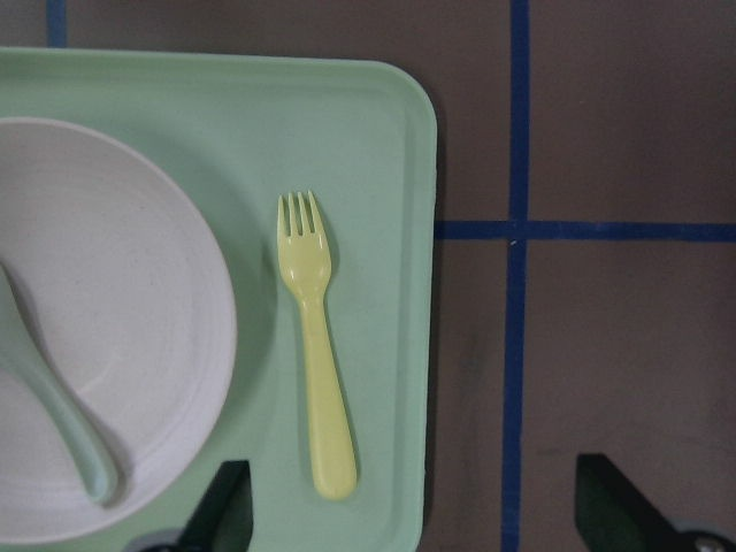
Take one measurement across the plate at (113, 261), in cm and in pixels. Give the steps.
Actual size ≈ 17.9 cm
Edges: (117, 142), (117, 520)
Size in pixels = 520 - 142 = 378 px
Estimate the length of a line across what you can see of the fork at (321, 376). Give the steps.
Actual size ≈ 15.3 cm
Edges: (296, 199), (339, 499)
Size in pixels = sqrt((339 - 296)^2 + (499 - 199)^2) = 303 px
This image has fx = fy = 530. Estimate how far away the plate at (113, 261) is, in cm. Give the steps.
Distance = focal length * actual size / size in pixels = 530 * 17.9 / 378 = 25.1 cm
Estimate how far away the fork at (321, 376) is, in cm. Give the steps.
Distance = focal length * actual size / size in pixels = 530 * 15.3 / 303 = 26.8 cm
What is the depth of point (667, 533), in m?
0.11
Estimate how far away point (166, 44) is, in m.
0.27
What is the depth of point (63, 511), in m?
0.26
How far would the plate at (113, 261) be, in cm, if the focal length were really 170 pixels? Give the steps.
Distance = focal length * actual size / size in pixels = 170 * 17.9 / 378 = 8.1 cm
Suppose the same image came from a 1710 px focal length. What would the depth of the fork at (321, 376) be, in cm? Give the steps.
Distance = focal length * actual size / size in pixels = 1710 * 15.3 / 303 = 86.3 cm
